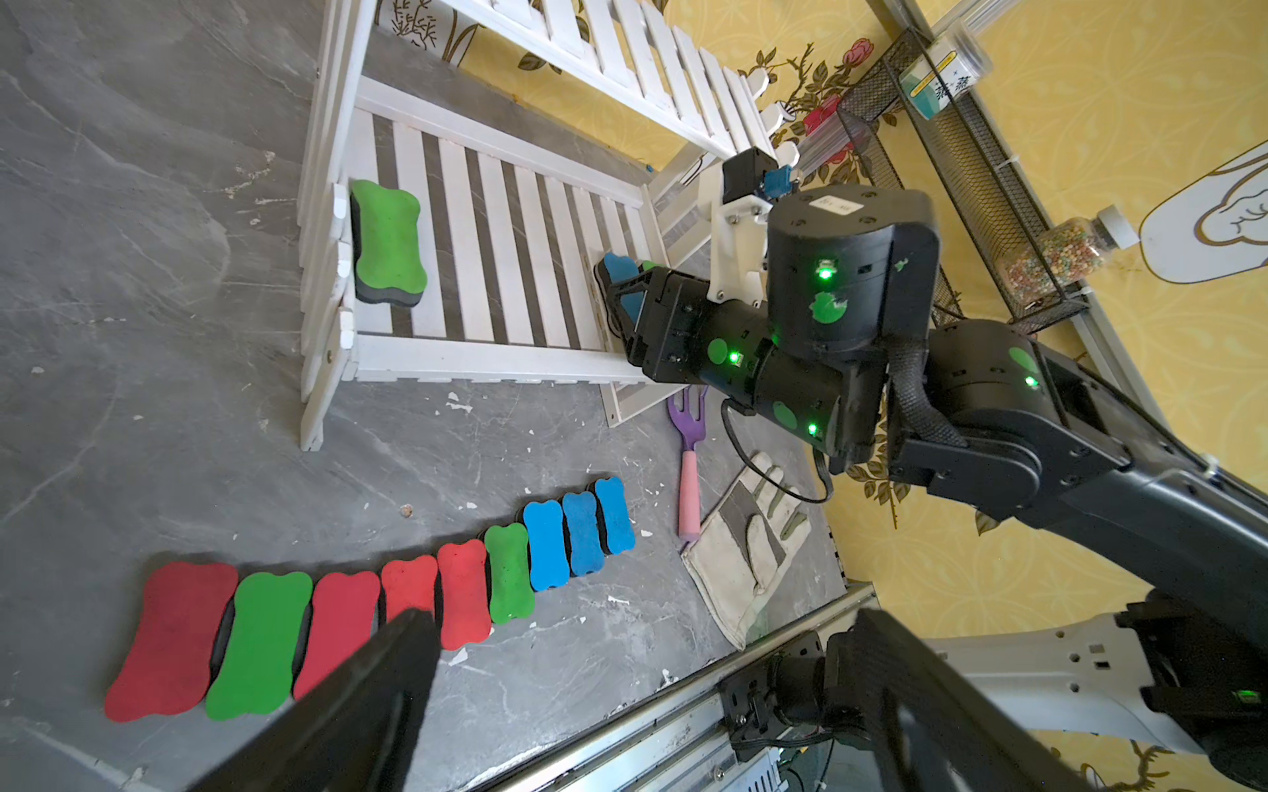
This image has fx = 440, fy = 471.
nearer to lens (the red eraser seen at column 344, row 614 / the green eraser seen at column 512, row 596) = red eraser
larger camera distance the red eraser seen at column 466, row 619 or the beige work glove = beige work glove
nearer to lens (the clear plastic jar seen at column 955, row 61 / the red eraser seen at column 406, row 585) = red eraser
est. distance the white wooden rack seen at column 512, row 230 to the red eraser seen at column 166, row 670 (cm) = 33.4
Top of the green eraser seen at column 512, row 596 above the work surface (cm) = 1.9
